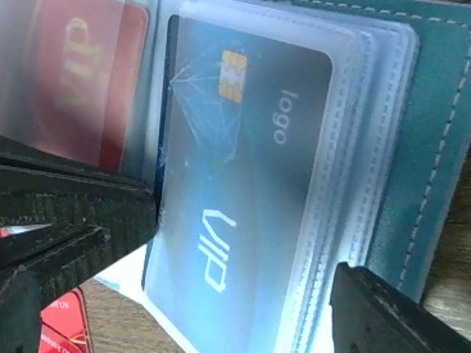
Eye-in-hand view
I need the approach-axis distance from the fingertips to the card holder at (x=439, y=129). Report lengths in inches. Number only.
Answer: 0.3
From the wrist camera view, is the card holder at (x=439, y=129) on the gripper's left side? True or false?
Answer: False.
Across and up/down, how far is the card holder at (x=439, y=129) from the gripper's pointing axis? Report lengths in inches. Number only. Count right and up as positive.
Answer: 1.8, 1.2
